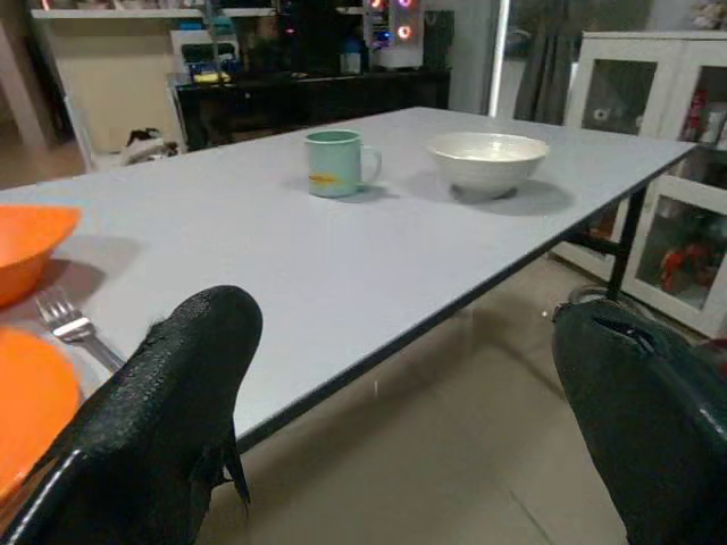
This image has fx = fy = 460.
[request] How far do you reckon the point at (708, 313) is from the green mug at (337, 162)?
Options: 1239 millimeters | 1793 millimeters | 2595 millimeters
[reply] 1239 millimeters
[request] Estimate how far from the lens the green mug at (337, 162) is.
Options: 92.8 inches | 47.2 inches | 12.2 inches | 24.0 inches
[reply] 24.0 inches
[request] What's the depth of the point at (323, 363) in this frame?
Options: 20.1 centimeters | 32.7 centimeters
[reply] 32.7 centimeters
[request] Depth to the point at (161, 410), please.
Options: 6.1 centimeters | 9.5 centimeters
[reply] 6.1 centimeters
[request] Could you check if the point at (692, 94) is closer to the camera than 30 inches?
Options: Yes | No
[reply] No
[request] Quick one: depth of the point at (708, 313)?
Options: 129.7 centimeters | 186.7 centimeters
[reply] 129.7 centimeters
